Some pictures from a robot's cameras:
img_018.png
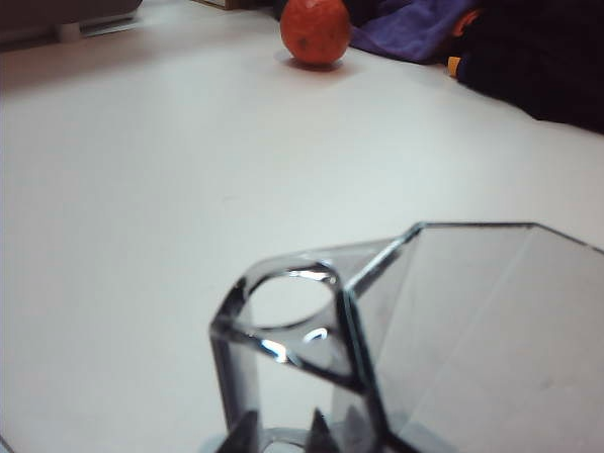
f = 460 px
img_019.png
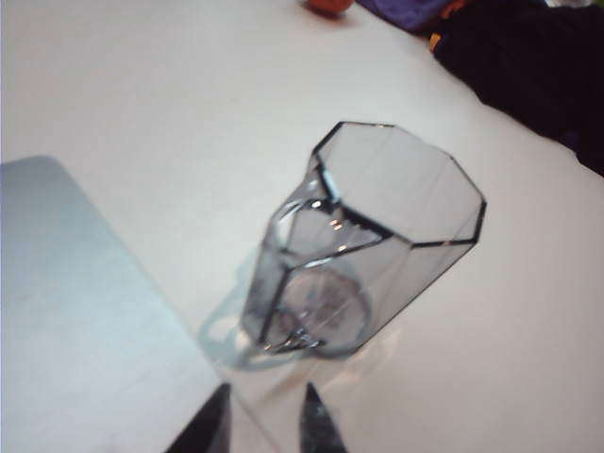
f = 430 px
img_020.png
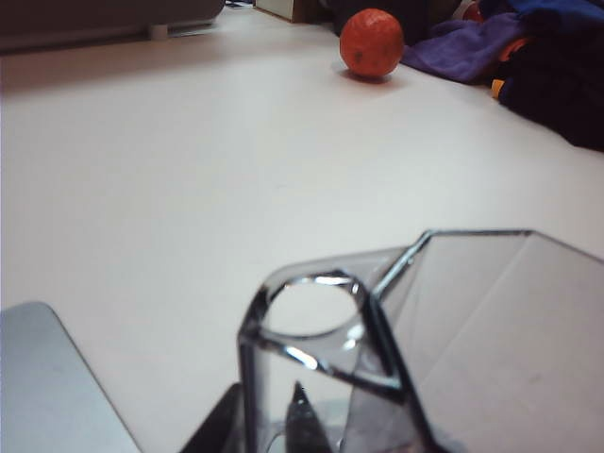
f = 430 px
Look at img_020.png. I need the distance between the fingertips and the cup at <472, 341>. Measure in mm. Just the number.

159

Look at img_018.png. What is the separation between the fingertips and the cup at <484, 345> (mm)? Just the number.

153

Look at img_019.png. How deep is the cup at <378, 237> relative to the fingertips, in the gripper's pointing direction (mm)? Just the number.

73

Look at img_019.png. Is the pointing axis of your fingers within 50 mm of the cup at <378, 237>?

Yes

